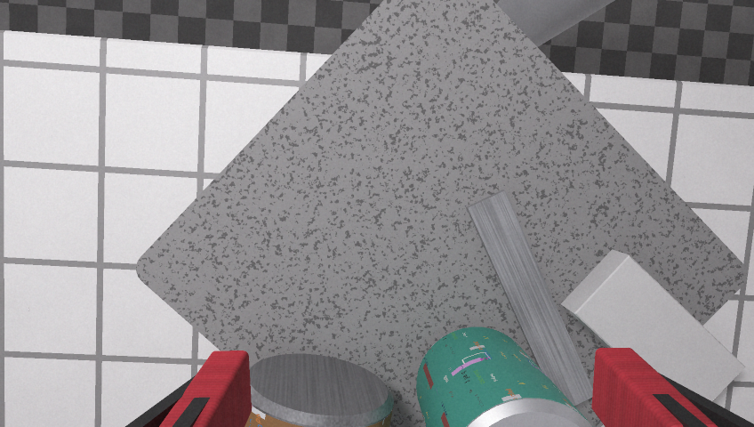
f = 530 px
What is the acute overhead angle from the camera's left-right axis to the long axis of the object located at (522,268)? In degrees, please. 65
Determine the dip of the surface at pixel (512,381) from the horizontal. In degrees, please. 90
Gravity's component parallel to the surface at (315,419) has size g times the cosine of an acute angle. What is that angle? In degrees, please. 44
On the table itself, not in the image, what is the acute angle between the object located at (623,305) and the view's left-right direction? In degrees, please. 42
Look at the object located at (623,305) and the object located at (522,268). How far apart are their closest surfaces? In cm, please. 0.4
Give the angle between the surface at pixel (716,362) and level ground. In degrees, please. 0
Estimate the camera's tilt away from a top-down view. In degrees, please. 6
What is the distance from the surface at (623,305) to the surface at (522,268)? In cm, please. 6.2
